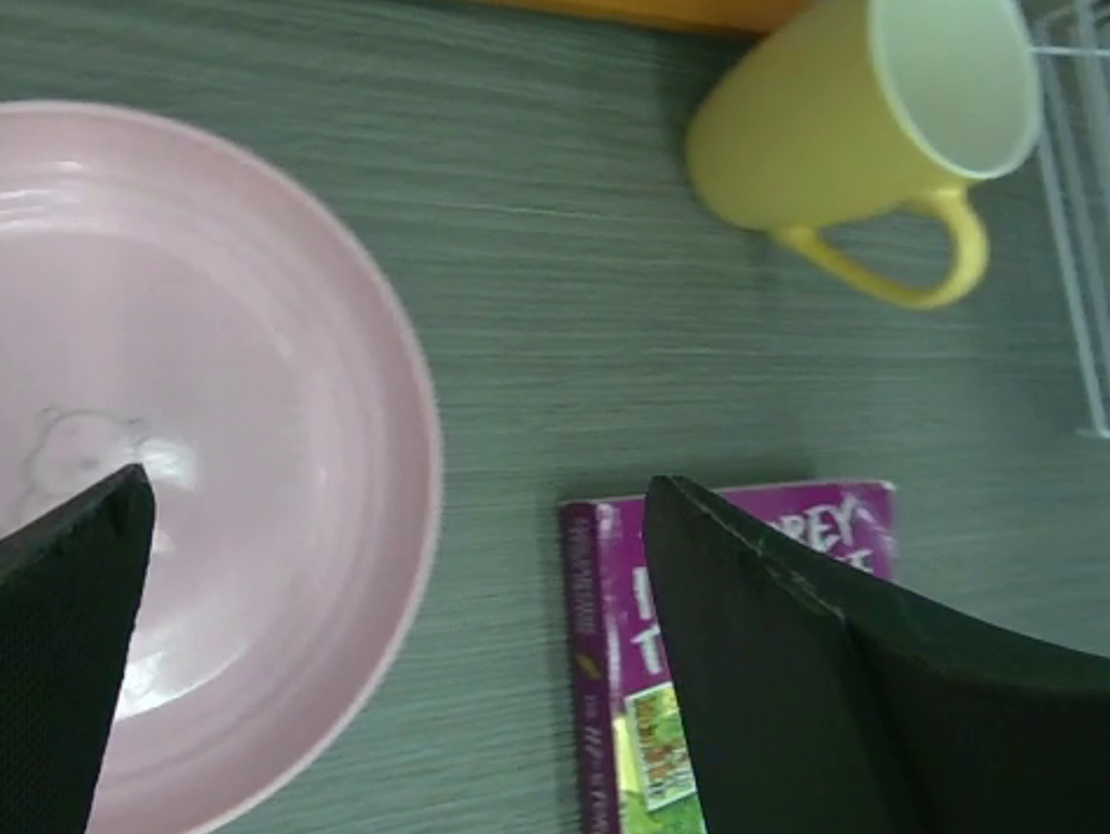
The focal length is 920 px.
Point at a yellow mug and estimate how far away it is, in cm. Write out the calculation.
Location: (874, 99)
Edges: (762, 42), (1007, 171)
Apparent size = √((1007 − 762)² + (171 − 42)²) = 277 px
Actual size ≈ 9.2 cm
Distance = focal length × actual size / apparent size = 920 × 9.2 / 277 = 30.6 cm
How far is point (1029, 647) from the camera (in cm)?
7.9
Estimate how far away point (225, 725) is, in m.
0.26
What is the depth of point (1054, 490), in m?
0.45
